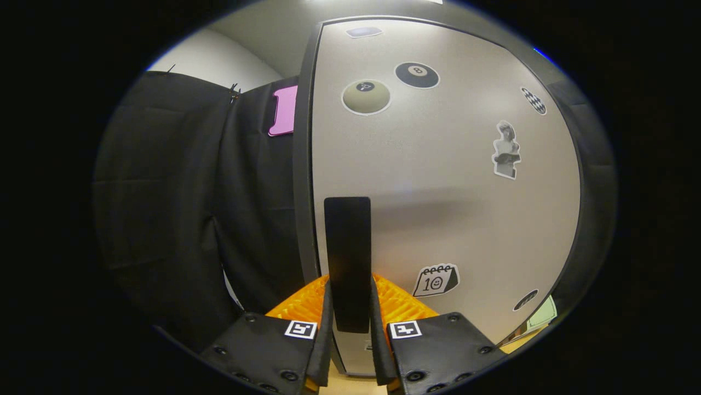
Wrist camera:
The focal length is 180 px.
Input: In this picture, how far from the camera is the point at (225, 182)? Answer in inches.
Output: About 22 in.
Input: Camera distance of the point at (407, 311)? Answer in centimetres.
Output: The depth is 7 cm.
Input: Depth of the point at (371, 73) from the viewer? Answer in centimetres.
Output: 13 cm, roughly.
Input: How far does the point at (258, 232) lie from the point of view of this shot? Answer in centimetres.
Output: The depth is 60 cm.
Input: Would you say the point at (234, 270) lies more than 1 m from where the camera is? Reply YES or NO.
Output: NO
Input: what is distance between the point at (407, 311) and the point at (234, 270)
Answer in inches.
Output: approx 32 in
